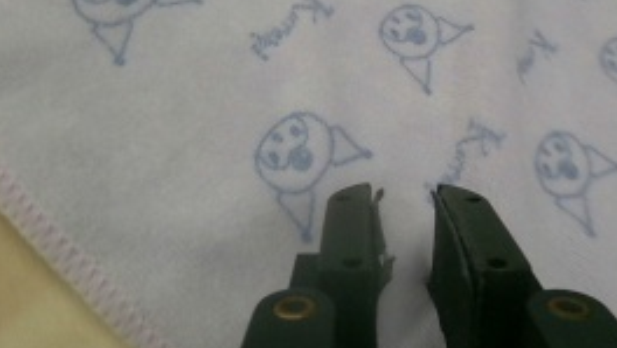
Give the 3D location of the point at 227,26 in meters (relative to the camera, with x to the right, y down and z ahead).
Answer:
(-0.021, -0.039, 0.139)

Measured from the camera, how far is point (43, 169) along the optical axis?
0.101m

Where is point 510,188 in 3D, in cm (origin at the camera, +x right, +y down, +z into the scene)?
(5.4, 0.4, 13.1)

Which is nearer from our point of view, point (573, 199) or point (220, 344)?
point (220, 344)

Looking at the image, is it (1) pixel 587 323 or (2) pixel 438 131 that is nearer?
(1) pixel 587 323

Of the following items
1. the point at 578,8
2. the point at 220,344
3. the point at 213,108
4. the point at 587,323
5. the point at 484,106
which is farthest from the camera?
the point at 578,8

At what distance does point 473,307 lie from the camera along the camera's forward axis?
0.242ft

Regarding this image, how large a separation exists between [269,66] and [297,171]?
3.6cm

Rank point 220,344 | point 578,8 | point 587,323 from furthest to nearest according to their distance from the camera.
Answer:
1. point 578,8
2. point 220,344
3. point 587,323

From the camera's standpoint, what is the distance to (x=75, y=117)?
0.109 m

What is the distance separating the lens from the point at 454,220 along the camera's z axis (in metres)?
0.088

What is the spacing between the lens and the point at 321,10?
155 mm

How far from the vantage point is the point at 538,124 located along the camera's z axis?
0.151 metres

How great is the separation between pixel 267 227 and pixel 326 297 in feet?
0.101

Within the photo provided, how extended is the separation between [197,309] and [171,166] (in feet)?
0.097

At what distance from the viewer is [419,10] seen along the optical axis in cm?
16.4

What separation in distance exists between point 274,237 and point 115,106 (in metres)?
0.046

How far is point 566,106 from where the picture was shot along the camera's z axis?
0.159 meters

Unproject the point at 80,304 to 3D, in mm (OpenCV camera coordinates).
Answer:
(-40, 23, 92)

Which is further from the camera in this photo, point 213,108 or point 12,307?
point 213,108

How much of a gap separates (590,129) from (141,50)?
0.439ft

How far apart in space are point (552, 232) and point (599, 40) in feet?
0.292

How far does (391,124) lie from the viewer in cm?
13.1
